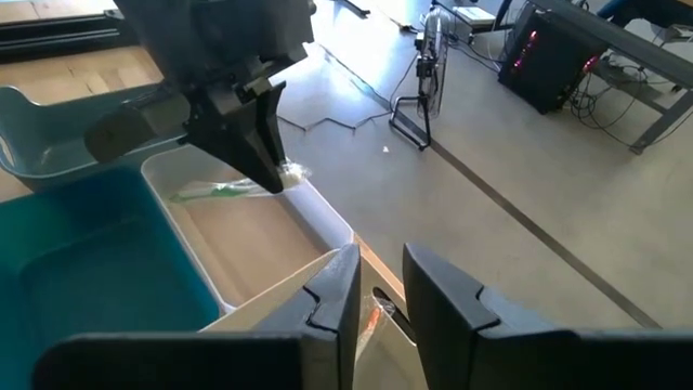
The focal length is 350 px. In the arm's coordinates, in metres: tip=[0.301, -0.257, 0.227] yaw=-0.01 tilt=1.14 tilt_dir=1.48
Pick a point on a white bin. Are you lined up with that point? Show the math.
White bin: pixel (253, 238)
Spot straight below the gripper: below the image
Offset right in the image ≈ -0.079 m
Offset up in the image ≈ 0.160 m
Image right, in the arm's axes = (cos(yaw), sin(yaw)) = (cos(-0.01), sin(-0.01)) = (1.000, -0.010)
Image up, in the arm's axes = (-sin(yaw), cos(yaw)) = (0.010, 1.000)
Move = offset right · image right + offset up · image up = -0.079 · (1.000, -0.010) + 0.160 · (0.010, 1.000) = (-0.077, 0.161) m
New position = tip + move = (0.301, -0.257) + (-0.077, 0.161) = (0.224, -0.096) m
Length of the move = √((-0.077)² + 0.161²) = 0.178 m
Lined up (within 0.02 m)? 0.178 ≥ 0.02, so no
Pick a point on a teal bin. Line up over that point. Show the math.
Teal bin: pixel (100, 275)
Spot straight below the gripper: below the image
Offset right in the image ≈ -0.206 m
Offset up in the image ≈ 0.105 m
Image right, in the arm's axes = (cos(yaw), sin(yaw)) = (cos(-0.01), sin(-0.01)) = (1.000, -0.010)
Image up, in the arm's axes = (-sin(yaw), cos(yaw)) = (0.010, 1.000)
Move = offset right · image right + offset up · image up = -0.206 · (1.000, -0.010) + 0.105 · (0.010, 1.000) = (-0.205, 0.107) m
New position = tip + move = (0.301, -0.257) + (-0.205, 0.107) = (0.096, -0.150) m
Length of the move = √((-0.205)² + 0.107²) = 0.231 m
Lined up before the move (within 0.02 m)? 0.231 ≥ 0.02, so no
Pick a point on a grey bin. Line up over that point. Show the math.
Grey bin: pixel (47, 157)
Spot straight below the gripper: below the image
Offset right in the image ≈ -0.312 m
Offset up in the image ≈ 0.229 m
Image right, in the arm's axes = (cos(yaw), sin(yaw)) = (cos(-0.01), sin(-0.01)) = (1.000, -0.010)
Image up, in the arm's axes = (-sin(yaw), cos(yaw)) = (0.010, 1.000)
Move = offset right · image right + offset up · image up = -0.312 · (1.000, -0.010) + 0.229 · (0.010, 1.000) = (-0.310, 0.232) m
New position = tip + move = (0.301, -0.257) + (-0.310, 0.232) = (-0.009, -0.025) m
Length of the move = √((-0.310)² + 0.232²) = 0.387 m
Lined up before the move (within 0.02 m)? 0.387 ≥ 0.02, so no
